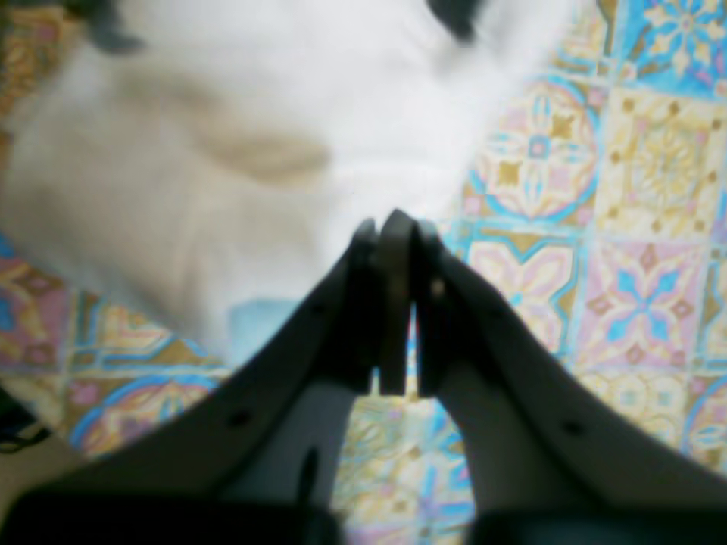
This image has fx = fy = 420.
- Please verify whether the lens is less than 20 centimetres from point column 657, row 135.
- no
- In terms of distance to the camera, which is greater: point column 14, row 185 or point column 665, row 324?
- Point column 665, row 324 sits farther back.
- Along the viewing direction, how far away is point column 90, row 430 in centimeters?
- It's 21.4 centimetres away.
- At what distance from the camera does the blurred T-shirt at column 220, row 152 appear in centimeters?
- The blurred T-shirt at column 220, row 152 sits about 21.1 centimetres away.
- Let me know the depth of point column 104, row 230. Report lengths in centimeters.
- Looks like 20.7 centimetres.
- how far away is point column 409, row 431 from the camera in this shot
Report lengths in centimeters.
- I'd say 23.7 centimetres.
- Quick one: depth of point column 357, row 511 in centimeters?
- That's 23.7 centimetres.
